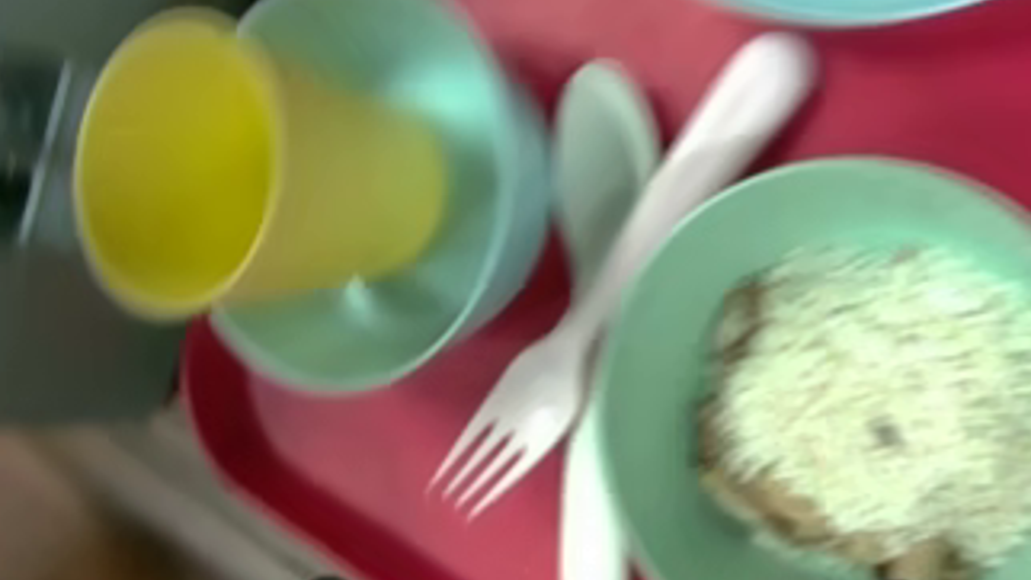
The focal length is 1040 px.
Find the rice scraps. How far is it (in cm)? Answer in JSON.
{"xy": [898, 411], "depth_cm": 25.5}
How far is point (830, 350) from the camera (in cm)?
26.3
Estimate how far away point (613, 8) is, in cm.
30.6
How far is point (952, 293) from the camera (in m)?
0.25
